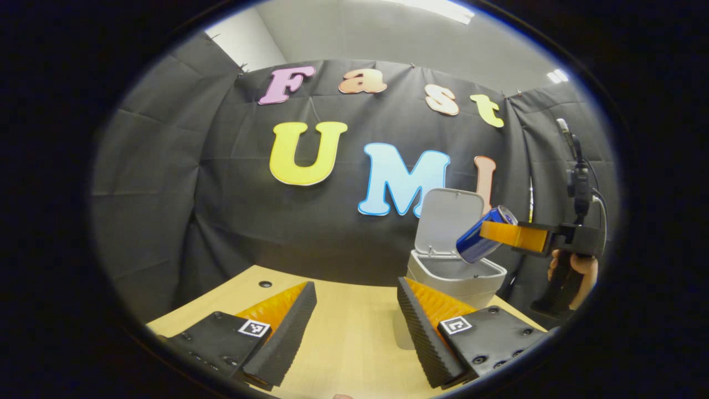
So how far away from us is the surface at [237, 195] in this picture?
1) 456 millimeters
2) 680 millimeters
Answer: 2)
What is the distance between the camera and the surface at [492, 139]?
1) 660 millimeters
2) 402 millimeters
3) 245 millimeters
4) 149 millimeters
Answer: 1)
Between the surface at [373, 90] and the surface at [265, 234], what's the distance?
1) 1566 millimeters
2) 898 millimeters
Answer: 2)
